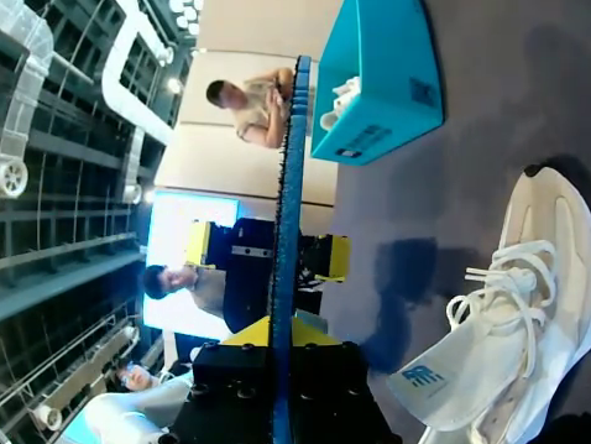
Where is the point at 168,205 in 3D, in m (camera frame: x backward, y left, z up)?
(-1.751, 0.928, 0.119)

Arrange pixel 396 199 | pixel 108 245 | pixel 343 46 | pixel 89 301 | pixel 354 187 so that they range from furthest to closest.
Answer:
pixel 108 245
pixel 89 301
pixel 354 187
pixel 343 46
pixel 396 199

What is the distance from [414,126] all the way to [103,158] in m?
5.812

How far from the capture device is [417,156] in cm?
40.5

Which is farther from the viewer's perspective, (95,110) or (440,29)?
(95,110)

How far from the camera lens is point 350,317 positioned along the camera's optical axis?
0.624 m

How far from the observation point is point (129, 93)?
3689mm

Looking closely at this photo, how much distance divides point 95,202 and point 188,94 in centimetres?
433.7

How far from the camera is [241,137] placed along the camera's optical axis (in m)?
1.573

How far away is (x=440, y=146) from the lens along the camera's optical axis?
1.109 feet

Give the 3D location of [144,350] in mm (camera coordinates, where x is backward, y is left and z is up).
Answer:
(-5331, 3890, -3367)

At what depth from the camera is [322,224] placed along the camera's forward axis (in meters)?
1.987

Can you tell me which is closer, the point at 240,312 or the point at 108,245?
the point at 240,312

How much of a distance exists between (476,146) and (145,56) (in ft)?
21.330

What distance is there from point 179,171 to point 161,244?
58.2 centimetres

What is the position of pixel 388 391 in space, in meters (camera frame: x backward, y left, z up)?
(-0.365, -0.168, -0.295)

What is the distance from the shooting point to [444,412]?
8.3cm

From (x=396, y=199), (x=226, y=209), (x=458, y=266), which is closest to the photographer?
(x=458, y=266)

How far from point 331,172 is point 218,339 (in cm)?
158.6

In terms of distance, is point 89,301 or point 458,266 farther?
point 89,301

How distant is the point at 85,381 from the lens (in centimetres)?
360.7

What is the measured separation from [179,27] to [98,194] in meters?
4.279

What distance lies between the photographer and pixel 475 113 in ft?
0.841
